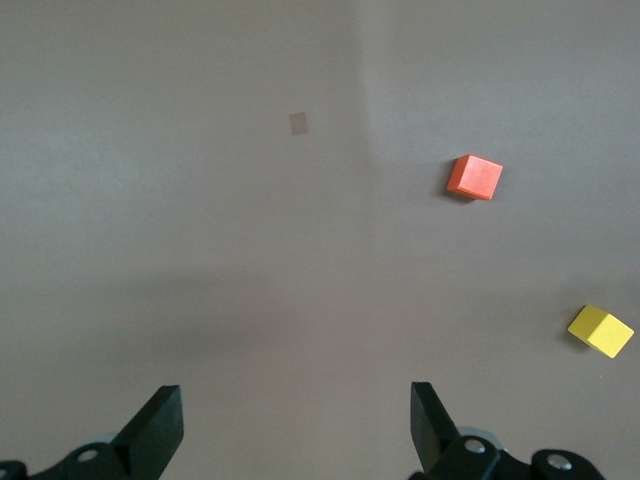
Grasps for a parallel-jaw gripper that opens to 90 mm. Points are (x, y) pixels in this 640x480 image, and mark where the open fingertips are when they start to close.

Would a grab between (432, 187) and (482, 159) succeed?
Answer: No

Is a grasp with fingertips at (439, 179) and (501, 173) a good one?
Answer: Yes

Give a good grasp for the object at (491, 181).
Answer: [[460, 206], [480, 150]]

